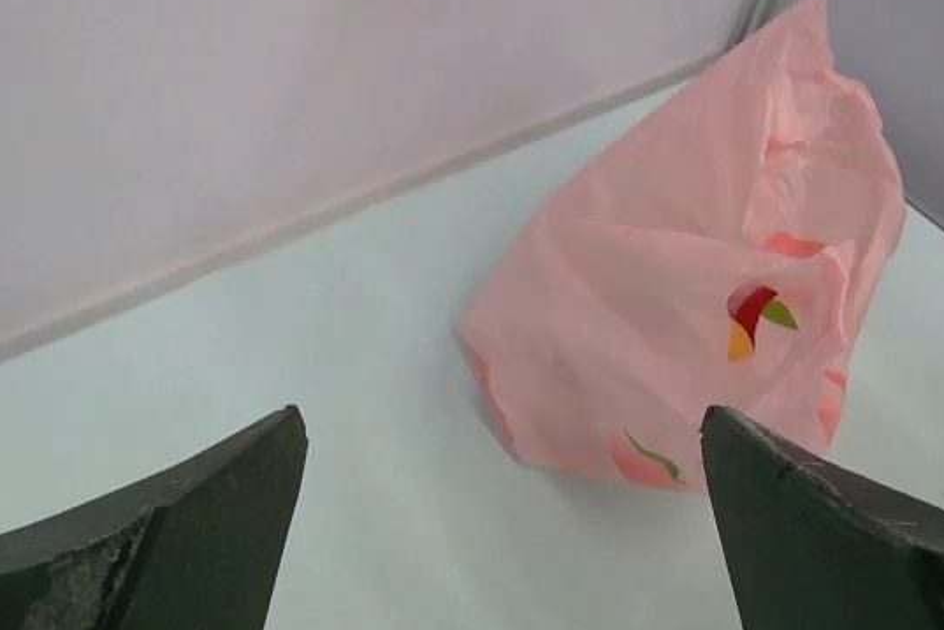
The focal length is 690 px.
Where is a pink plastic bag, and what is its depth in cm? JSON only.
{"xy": [697, 303], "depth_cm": 38.8}
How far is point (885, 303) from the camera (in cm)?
68.7
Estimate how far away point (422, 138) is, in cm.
72.1
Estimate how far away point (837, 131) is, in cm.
49.7
